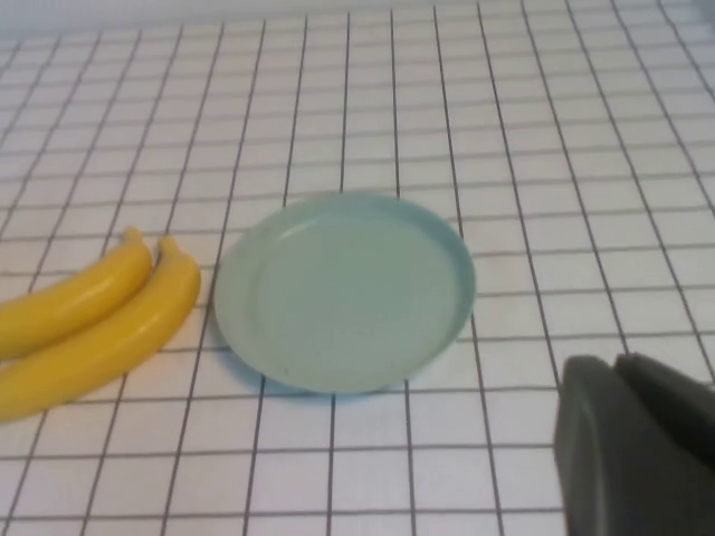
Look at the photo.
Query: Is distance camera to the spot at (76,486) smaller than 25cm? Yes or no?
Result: No.
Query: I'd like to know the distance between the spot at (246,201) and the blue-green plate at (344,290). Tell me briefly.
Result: Roughly 13.9cm in a straight line.
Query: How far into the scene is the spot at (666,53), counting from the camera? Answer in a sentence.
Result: It's roughly 66.5cm from the lens.
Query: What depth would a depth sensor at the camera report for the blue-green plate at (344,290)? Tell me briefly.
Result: Roughly 50.3cm.
